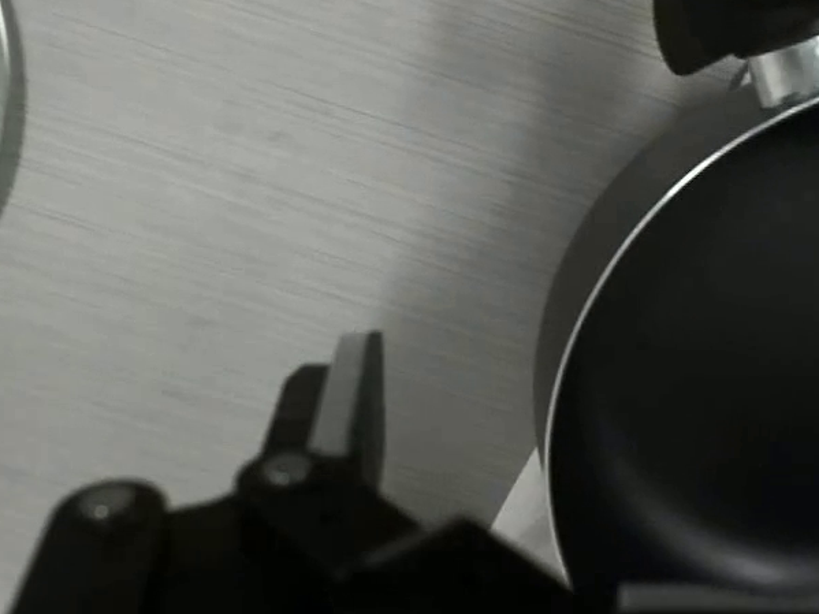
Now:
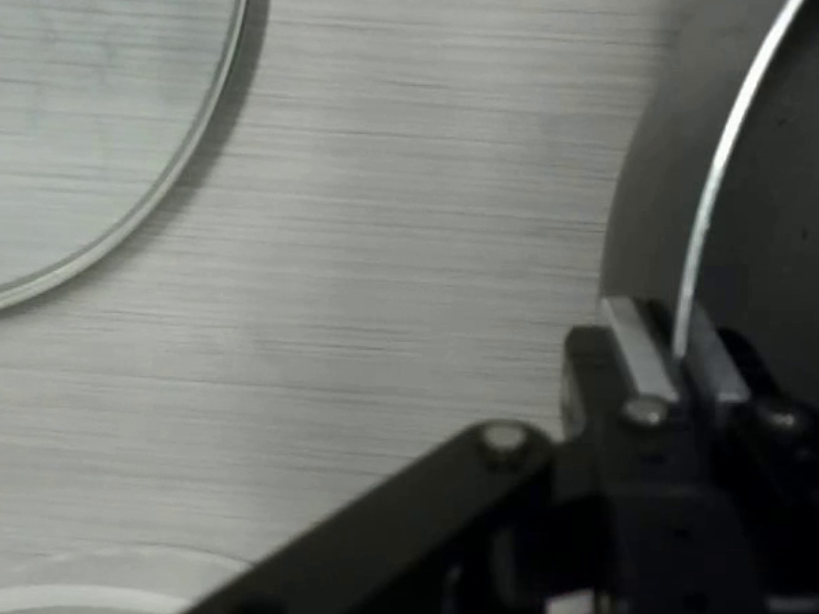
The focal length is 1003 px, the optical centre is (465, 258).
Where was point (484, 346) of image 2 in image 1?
[126, 462]
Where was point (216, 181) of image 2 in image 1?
out of view
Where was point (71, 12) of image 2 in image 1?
out of view
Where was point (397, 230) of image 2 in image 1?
[77, 367]
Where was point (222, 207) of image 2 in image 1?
out of view
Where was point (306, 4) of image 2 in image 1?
[41, 197]
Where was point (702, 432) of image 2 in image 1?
on the gripper
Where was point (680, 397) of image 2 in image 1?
on the gripper
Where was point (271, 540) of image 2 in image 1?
out of view
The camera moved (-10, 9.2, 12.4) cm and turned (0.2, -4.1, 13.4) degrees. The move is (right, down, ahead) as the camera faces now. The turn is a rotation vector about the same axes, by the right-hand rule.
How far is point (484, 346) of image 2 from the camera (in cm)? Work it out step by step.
Match in image 1: (126, 462)
Lens distortion: small
Corrected for the turn = (126, 462) rotated by (-0.2, 4.1, -13.4) degrees = (259, 525)
Disparity in x = 259 − 484 = -225 px
Pixels from centre = 259 − 465 = -206 px
Depth = (focal length × move right − pixels from centre × move ahead) / disparity = (1003 × (-10) − (-206) × 12.4) / (-225) = (-10030 − (-2554.4)) / (-225) = -7475.6 / (-225) = 33.2 cm
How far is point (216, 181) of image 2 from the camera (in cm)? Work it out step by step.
Match in image 1: out of view, so can't triangulate
Depth ≈ 32.3 cm
